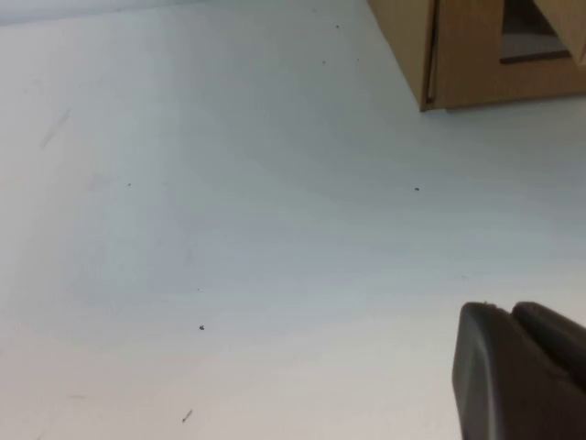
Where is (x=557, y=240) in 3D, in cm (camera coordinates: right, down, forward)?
(15.5, 0.8, 32.0)

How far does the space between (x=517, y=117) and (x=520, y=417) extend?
394mm

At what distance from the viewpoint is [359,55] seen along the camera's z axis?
53.3cm

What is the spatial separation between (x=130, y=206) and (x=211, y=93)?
6.45 inches

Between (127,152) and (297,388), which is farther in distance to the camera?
(127,152)

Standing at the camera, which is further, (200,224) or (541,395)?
(200,224)

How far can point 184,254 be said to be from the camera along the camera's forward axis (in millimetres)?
338

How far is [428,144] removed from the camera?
0.41 meters

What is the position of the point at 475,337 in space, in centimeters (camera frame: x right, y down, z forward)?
(3.5, 2.0, 10.2)

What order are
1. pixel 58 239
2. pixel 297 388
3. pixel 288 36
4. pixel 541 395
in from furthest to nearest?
pixel 288 36 → pixel 58 239 → pixel 297 388 → pixel 541 395

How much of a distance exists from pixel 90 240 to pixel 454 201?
23.3 centimetres

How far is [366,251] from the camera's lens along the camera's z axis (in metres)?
0.33

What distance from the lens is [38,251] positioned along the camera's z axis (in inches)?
13.85

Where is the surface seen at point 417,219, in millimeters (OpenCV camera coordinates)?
(81, -5, 344)

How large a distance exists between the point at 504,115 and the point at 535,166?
0.228ft

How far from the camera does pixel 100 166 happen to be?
0.42 meters

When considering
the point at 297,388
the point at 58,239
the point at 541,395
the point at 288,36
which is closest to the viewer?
the point at 541,395

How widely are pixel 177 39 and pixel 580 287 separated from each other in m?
0.47

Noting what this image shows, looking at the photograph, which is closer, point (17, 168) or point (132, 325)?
point (132, 325)

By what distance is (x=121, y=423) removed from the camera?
0.26m

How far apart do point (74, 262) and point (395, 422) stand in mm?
211

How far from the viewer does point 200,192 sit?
38.4 centimetres

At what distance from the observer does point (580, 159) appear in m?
0.38
